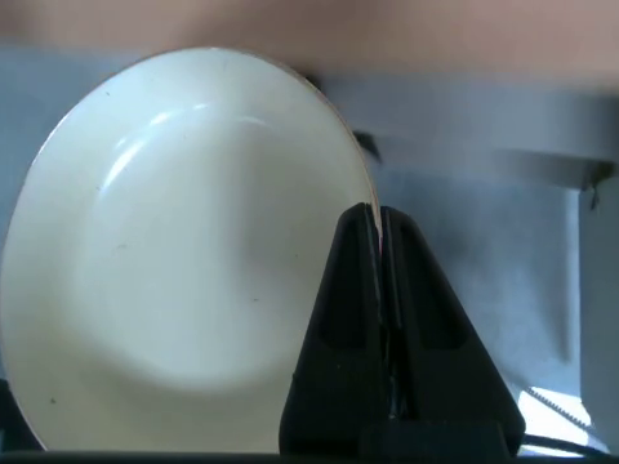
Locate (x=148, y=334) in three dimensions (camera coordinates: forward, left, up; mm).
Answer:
(188, 68, -44)

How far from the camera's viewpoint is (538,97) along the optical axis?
0.474 metres

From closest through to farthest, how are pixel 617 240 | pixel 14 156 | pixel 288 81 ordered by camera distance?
pixel 288 81 < pixel 617 240 < pixel 14 156

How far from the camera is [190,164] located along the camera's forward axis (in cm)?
18.7

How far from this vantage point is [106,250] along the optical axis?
0.634 ft

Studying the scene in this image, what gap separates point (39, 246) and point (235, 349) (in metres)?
0.091

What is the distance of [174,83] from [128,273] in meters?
0.084

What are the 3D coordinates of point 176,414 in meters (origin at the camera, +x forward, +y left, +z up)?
(0.173, 0.052, -0.072)

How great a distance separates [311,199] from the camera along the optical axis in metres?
0.165

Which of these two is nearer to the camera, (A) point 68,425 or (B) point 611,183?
(A) point 68,425

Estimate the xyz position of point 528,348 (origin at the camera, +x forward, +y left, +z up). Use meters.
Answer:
(0.849, -0.457, -0.245)

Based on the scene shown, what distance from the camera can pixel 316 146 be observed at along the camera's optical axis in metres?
0.159

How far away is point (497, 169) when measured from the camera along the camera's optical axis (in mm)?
745

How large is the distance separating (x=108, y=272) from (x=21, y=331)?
37 mm

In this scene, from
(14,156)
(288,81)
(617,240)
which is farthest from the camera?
(14,156)

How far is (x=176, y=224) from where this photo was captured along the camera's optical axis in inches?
7.46

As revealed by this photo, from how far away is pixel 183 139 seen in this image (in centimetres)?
18.6

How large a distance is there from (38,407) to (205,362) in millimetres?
61

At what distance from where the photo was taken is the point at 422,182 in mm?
933

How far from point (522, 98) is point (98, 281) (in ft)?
1.585

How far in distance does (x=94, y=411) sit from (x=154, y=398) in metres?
0.022

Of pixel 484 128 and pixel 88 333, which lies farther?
pixel 484 128

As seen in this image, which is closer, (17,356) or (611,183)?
(17,356)
